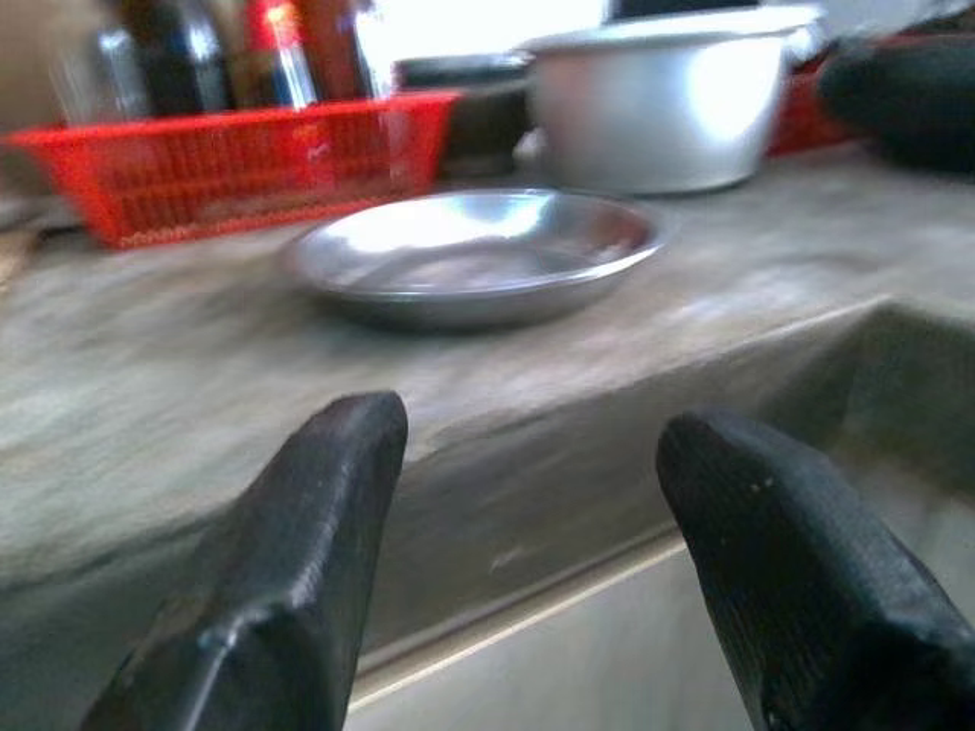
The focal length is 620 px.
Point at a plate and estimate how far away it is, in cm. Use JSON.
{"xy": [471, 259], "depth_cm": 34.5}
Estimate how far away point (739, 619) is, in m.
0.08
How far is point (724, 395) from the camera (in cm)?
24.9
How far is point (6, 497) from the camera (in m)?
0.18
